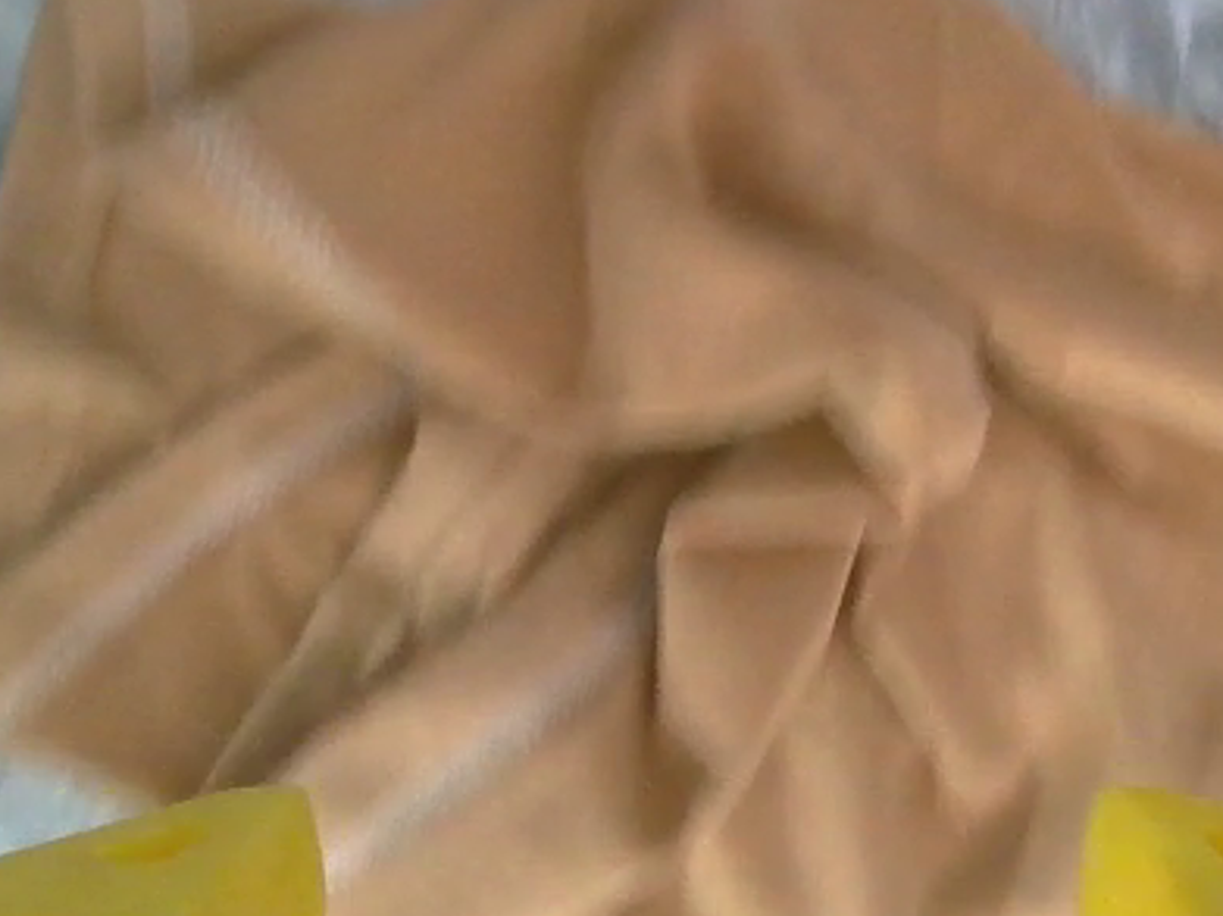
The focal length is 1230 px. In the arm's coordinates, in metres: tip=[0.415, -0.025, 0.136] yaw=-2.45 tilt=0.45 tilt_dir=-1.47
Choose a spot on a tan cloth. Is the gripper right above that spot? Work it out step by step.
Tan cloth: at (642, 423)
Where the gripper would land: (529, 570)
Gap right in the image ≈ 0.015 m
Gap up in the image ≈ 0.025 m
Image right, in the arm's axes = (cos(yaw), sin(yaw)) = (cos(-2.45), sin(-2.45)) = (-0.770, -0.638)
Image up, in the arm's axes = (-sin(yaw), cos(yaw)) = (0.638, -0.770)
Move = gap right · image right + gap up · image up = 0.015 · (-0.770, -0.638) + 0.025 · (0.638, -0.770) = (0.004, -0.029) m
Target = tip + move = (0.415, -0.025) + (0.004, -0.029) = (0.419, -0.054) m
Length of the move = √(0.004² + (-0.029)²) = 0.029 m
Lined up (within 0.02 m)? 0.029 ≥ 0.02, so no
